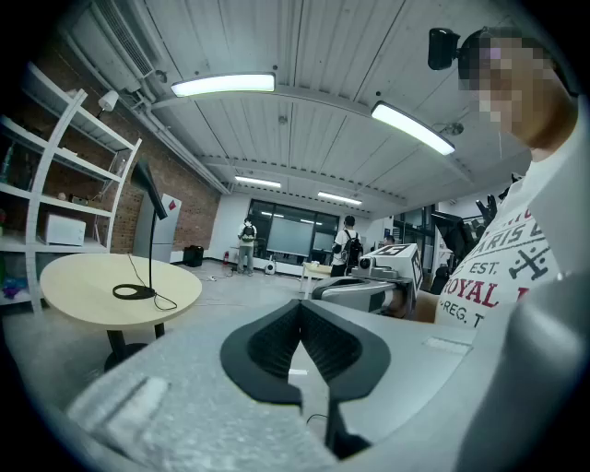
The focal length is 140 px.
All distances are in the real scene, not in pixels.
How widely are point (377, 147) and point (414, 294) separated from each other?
7.876 ft

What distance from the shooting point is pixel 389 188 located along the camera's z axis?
280.5cm

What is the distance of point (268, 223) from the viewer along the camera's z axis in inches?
188.97

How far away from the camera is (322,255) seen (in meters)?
4.914

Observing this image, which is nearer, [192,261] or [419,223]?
[192,261]

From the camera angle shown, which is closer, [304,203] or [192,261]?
[192,261]

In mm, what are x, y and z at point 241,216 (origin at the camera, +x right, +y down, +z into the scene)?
(-1855, -615, 4593)

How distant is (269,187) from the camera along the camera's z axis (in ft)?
14.528

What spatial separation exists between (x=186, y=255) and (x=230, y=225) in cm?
177.7

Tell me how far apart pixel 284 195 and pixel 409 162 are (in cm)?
377.5

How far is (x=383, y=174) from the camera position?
237.8 cm

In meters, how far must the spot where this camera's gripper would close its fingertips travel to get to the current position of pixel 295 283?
3.921

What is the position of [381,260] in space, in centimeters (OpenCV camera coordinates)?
(15.0, 4.6, 21.6)

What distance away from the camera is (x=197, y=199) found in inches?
130.82

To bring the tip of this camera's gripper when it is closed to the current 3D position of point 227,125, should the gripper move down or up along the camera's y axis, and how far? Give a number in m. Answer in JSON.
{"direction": "up", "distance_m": 1.874}

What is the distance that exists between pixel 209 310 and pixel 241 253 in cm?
209.5

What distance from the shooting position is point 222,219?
4.517 meters

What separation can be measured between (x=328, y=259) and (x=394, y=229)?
10.873 ft

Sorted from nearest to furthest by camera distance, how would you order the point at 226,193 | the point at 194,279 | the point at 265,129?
1. the point at 194,279
2. the point at 265,129
3. the point at 226,193

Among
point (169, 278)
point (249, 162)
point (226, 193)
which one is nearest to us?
point (169, 278)

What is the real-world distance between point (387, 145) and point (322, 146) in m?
1.041

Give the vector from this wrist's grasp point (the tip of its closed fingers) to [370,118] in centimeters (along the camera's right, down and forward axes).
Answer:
(78.6, -127.5, 99.6)

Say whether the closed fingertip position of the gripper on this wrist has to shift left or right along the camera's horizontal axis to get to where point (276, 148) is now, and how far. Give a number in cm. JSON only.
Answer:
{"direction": "left", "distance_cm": 36.3}

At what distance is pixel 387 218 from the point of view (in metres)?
4.930

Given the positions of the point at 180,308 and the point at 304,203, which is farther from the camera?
the point at 304,203

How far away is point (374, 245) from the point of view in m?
4.695

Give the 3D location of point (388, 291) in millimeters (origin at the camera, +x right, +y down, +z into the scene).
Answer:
(128, 79, 161)
